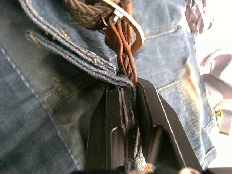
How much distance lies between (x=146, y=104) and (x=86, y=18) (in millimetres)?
61

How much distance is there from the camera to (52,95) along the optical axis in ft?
0.298

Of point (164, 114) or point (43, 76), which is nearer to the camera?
point (164, 114)

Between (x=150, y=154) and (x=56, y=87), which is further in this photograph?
(x=56, y=87)

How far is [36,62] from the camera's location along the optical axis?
3.52 inches

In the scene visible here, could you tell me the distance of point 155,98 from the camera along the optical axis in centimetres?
6.9

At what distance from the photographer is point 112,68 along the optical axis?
0.082 metres

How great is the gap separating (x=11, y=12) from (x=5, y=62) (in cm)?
3.0

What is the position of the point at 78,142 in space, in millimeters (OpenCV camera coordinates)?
(-24, 36, 91)

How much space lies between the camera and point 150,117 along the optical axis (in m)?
0.061

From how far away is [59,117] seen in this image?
0.090 meters

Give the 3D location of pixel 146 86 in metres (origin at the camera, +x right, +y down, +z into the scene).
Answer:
(0.016, 0.000, 0.076)

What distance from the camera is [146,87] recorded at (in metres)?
0.075

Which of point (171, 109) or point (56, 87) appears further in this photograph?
point (56, 87)

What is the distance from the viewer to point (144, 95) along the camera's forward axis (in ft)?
0.229

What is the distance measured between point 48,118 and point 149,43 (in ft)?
0.407
